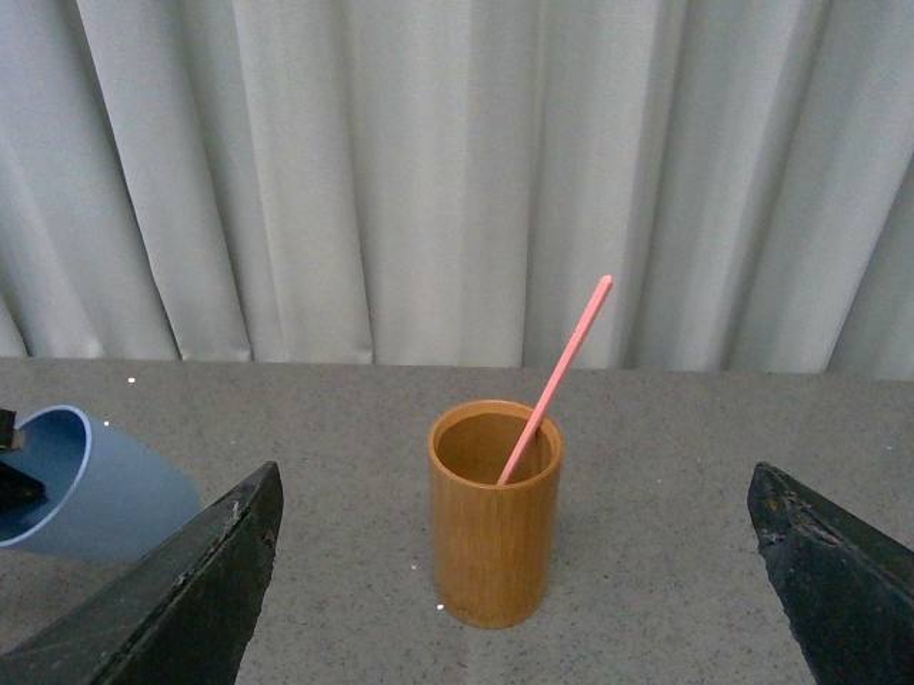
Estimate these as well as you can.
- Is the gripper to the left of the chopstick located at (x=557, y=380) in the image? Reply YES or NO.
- YES
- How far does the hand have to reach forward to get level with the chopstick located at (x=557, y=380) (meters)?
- Roughly 0.217 metres
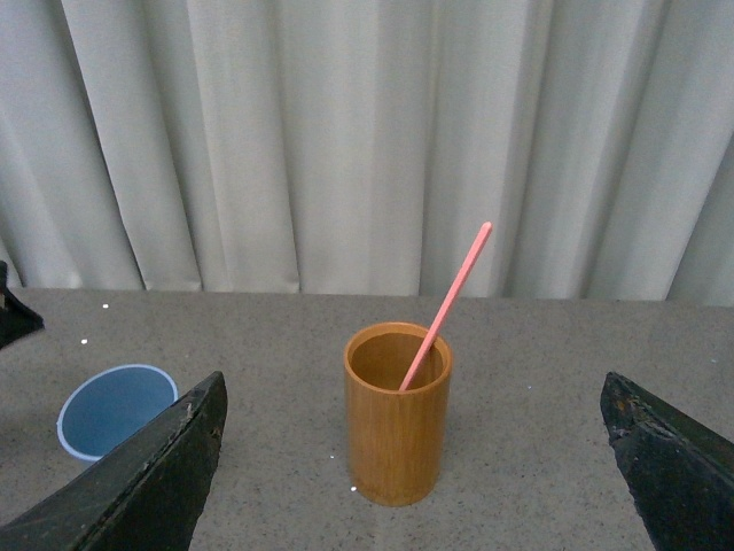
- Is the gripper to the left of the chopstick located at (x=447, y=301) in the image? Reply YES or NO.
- YES
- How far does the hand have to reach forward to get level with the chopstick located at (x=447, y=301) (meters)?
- Roughly 0.219 metres
